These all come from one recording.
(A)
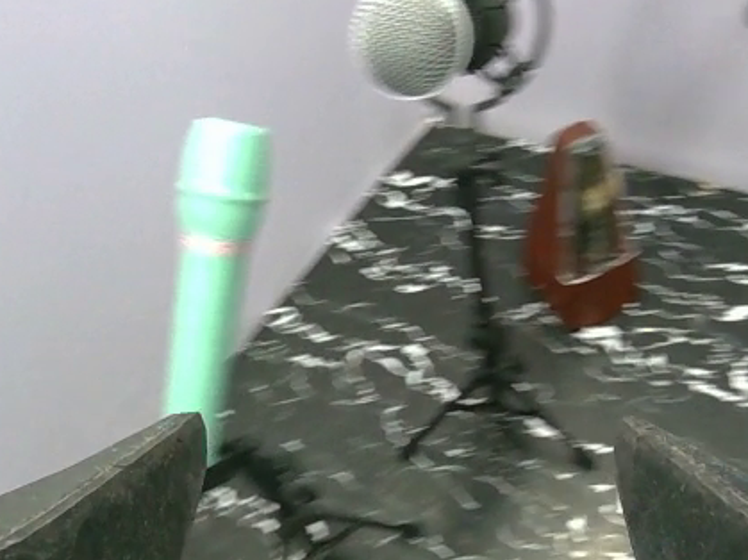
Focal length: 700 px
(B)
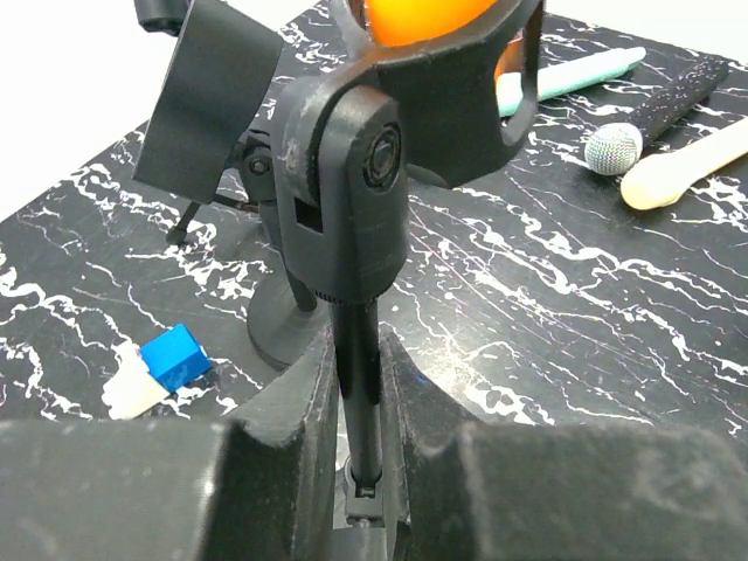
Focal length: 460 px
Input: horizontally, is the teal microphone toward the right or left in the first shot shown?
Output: left
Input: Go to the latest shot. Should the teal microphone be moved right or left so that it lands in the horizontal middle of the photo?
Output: left
